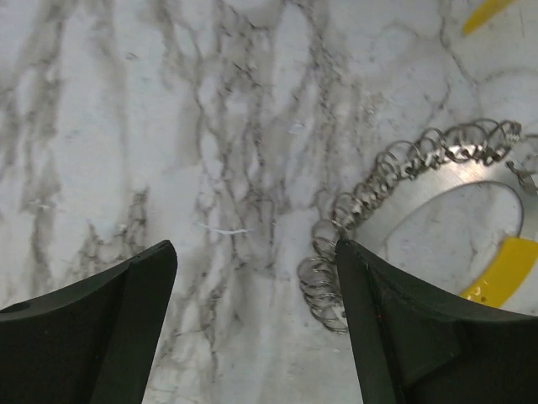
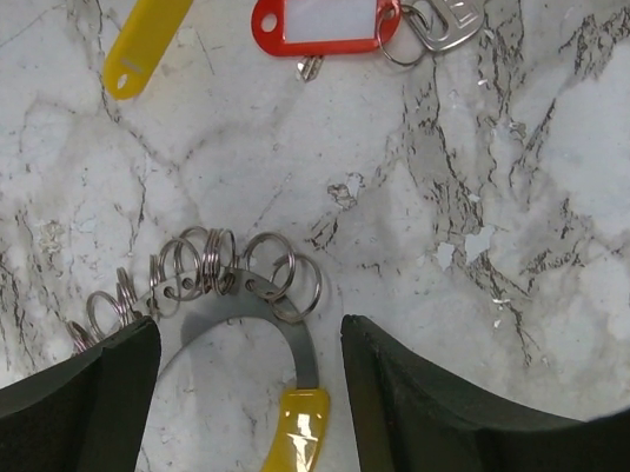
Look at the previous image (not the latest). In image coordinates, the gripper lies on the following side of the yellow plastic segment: left.
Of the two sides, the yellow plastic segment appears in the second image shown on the left.
